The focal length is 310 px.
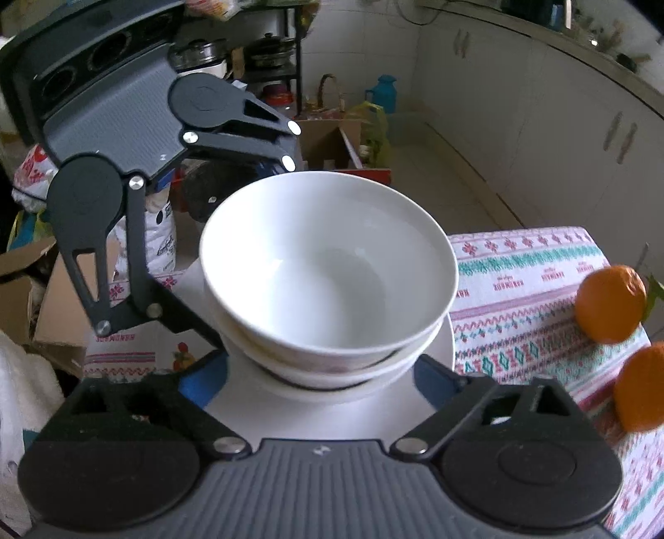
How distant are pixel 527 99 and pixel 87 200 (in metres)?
1.226

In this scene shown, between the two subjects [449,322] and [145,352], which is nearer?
[449,322]

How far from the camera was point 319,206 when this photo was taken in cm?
14.9

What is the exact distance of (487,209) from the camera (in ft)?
3.862

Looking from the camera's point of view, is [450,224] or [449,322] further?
[450,224]

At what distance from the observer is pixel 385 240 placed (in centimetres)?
14.6

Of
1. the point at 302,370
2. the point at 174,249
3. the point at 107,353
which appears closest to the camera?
the point at 302,370

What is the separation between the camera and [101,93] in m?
0.102

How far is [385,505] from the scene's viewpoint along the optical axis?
1.57 inches

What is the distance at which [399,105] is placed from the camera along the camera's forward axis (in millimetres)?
1441

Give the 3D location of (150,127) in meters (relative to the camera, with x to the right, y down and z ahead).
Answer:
(-0.088, -0.081, 0.127)

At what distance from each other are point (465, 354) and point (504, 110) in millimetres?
1158

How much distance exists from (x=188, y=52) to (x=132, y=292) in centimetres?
121.3

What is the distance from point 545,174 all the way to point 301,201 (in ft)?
3.543

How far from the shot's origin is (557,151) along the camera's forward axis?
0.725m

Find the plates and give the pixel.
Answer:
[332,411]

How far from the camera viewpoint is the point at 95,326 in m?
0.112

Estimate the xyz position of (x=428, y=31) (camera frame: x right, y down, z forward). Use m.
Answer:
(0.548, -1.290, 1.109)
